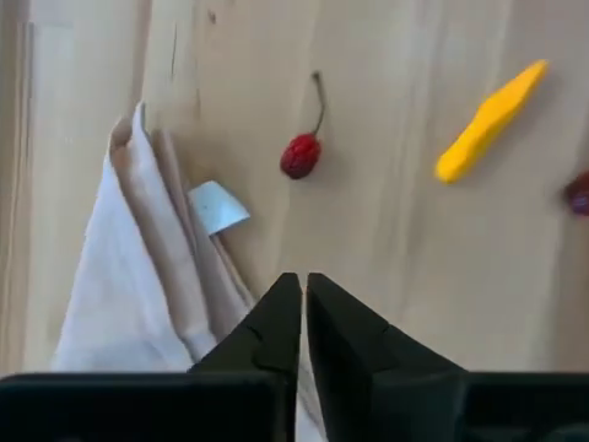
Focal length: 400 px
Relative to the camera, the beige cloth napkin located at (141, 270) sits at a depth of 210 millimeters.
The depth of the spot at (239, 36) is 204 millimeters.
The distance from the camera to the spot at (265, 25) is 202 millimeters.
